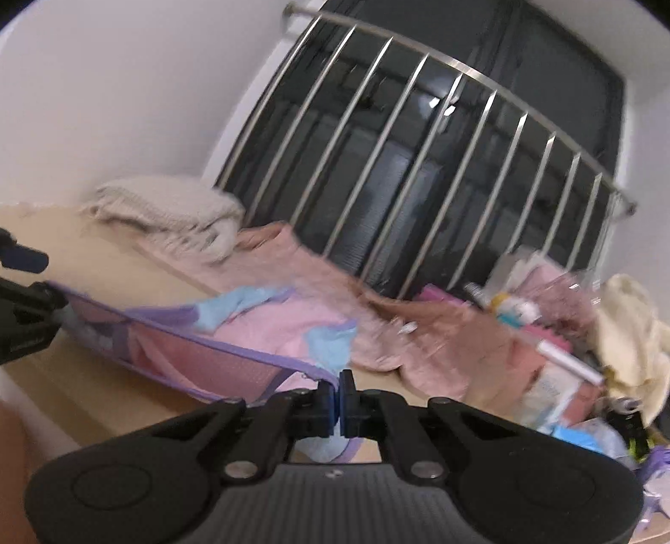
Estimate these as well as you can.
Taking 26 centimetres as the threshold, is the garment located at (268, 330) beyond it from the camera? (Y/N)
Y

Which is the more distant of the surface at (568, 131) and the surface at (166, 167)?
the surface at (568, 131)

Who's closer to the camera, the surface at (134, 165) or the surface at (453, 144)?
the surface at (134, 165)

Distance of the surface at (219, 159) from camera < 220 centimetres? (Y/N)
Y

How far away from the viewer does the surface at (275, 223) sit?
91.2 centimetres

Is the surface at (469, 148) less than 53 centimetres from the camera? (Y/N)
N

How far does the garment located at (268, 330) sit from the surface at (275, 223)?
57.5 centimetres

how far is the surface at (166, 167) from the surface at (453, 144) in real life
91.4 centimetres

